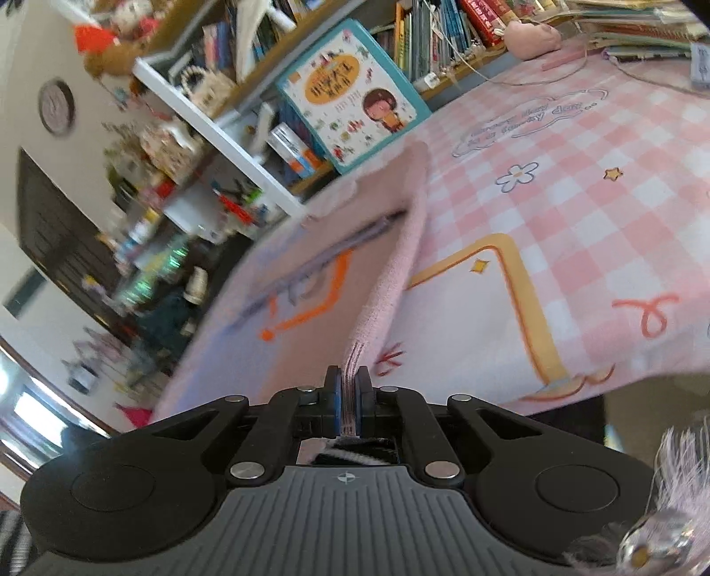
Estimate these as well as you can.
[INFO] tablecloth (x, y): (577, 199)
[INFO] est. distance pixel (323, 415) to pixel (163, 237): 1478 mm
[INFO] farther target (pixel (138, 254), pixel (538, 204)): pixel (138, 254)
